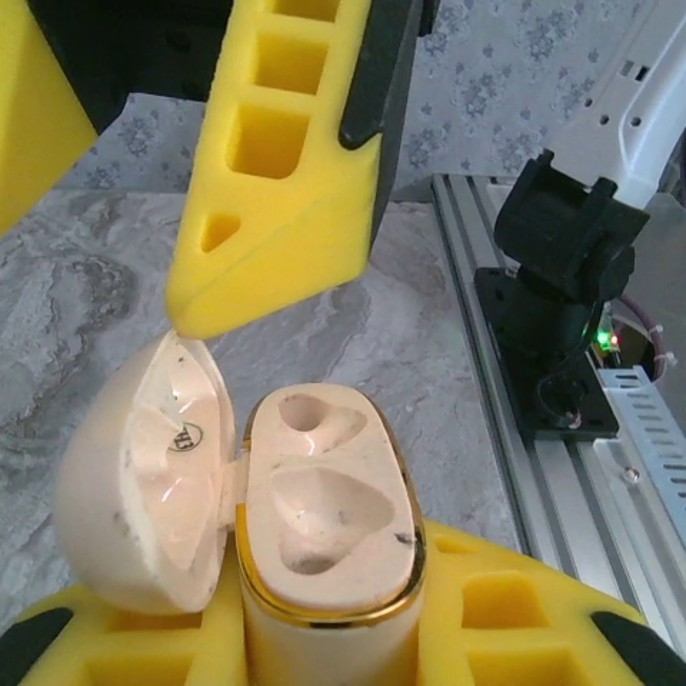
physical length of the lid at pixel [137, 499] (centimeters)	3
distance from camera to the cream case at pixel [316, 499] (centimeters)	7
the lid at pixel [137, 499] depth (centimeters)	6
